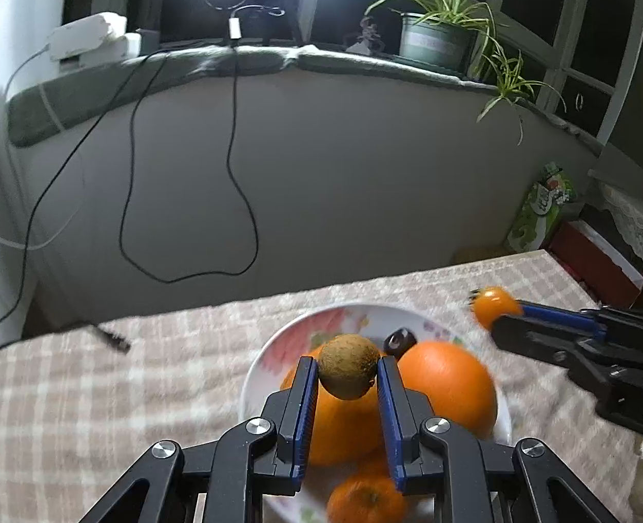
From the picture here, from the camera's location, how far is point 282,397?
0.094 metres

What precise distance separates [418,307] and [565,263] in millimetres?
731

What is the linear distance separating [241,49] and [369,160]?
289 mm

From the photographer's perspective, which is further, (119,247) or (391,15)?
(391,15)

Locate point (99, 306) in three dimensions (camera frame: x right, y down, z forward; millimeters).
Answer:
(-430, 76, 492)

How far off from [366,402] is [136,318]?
0.696 ft

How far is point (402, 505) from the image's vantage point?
0.366ft

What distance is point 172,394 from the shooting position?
7.63 inches

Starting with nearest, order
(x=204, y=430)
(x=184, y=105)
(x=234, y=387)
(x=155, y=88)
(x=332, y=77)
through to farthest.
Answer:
(x=204, y=430) < (x=234, y=387) < (x=155, y=88) < (x=184, y=105) < (x=332, y=77)

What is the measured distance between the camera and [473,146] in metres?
0.584

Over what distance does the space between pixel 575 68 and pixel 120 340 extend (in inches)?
92.62

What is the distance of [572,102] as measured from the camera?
1.402m

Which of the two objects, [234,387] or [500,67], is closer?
[234,387]

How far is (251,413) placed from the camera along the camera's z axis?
164 millimetres

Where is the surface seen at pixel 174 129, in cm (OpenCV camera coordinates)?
(-20.5, -18.4, 37.5)

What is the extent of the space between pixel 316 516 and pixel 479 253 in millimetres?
862

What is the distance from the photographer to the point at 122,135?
1.135 ft

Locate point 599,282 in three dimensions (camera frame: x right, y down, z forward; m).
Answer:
(0.746, 0.040, 0.605)

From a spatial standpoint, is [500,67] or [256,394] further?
[500,67]

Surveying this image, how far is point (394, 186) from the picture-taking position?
0.589m

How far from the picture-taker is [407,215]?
64.9 cm

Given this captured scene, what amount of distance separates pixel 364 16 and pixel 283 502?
133.4 centimetres

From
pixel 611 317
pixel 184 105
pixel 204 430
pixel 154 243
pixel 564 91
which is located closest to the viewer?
pixel 611 317
